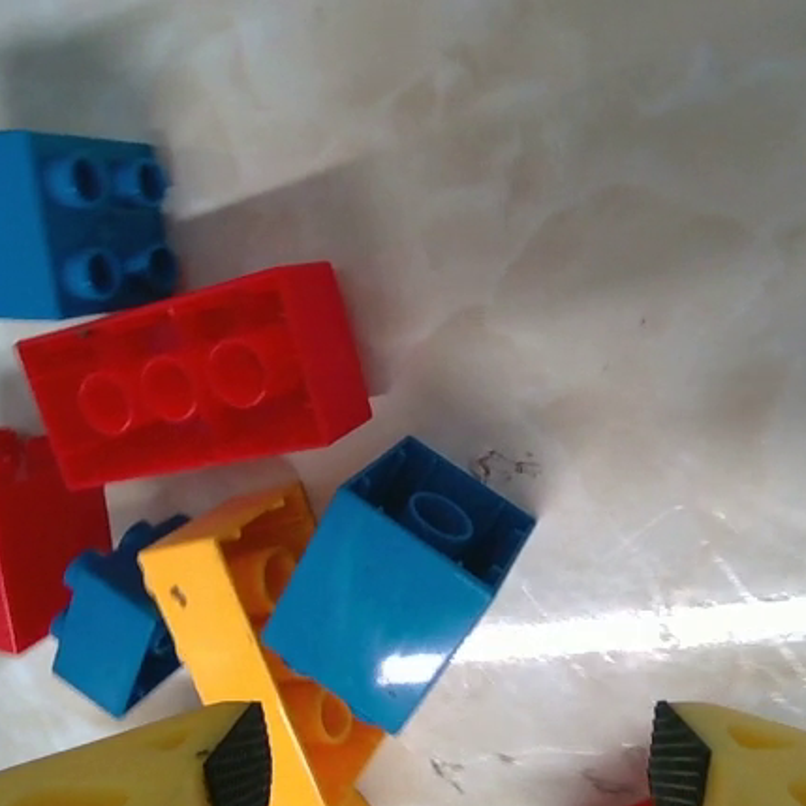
After turning the printed photo 360 degrees, which side of the yellow lego at (x=217, y=577) is the blue lego at (x=8, y=224) on, left or right? Answer: Left
Is the list [the red lego at (x=233, y=371), the blue lego at (x=8, y=224)] already sorted by image x from smallest to largest, with x growing rightward? Answer: No
If the gripper moved sideways into the red lego at (x=233, y=371), which side of the gripper, right or left, would trail behind the contact, as the camera sees it? Answer: Right
Would telling the robot to swing its gripper leftward in the camera frame send it toward it or away from it, with respect to the yellow lego at (x=217, y=577)? Answer: Toward it
